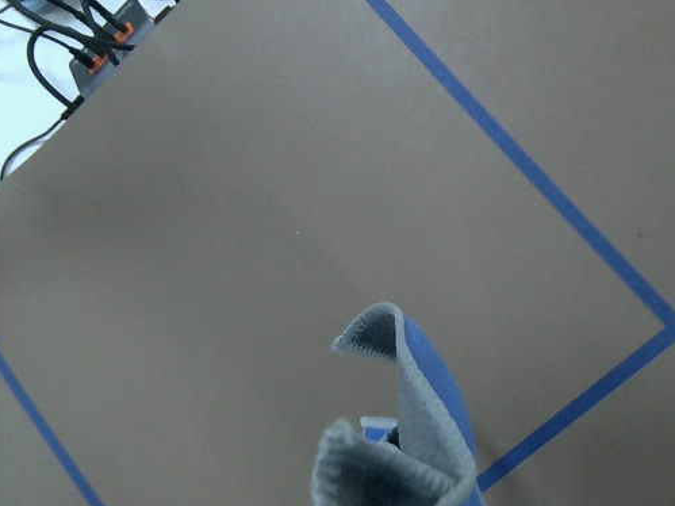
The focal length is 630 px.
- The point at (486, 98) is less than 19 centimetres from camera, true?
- No
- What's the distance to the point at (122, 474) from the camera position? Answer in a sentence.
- That's 46.6 centimetres.
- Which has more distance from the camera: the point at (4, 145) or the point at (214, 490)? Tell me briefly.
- the point at (4, 145)
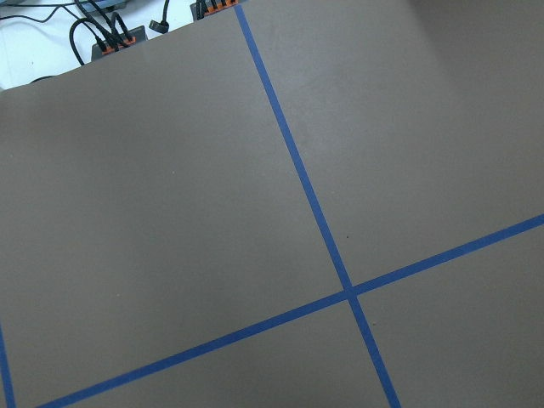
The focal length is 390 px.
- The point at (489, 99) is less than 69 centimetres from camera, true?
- Yes
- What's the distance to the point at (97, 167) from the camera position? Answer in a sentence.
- That's 49.2 centimetres.
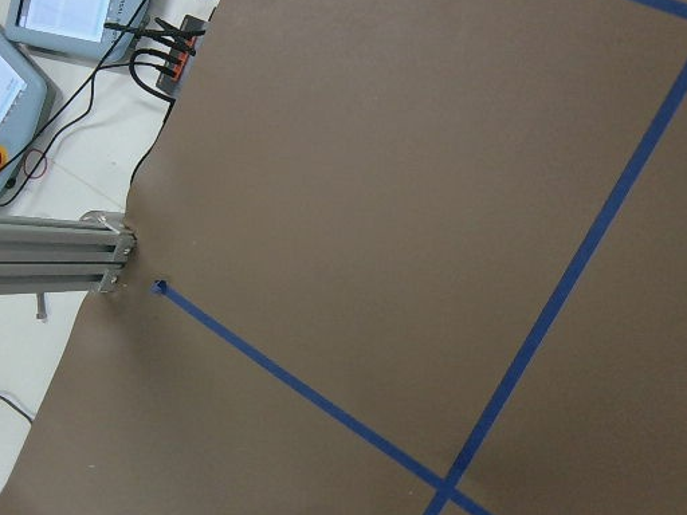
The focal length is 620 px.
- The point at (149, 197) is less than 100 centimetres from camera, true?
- Yes
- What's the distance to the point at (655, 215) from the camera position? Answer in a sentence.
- That's 44.7 centimetres.
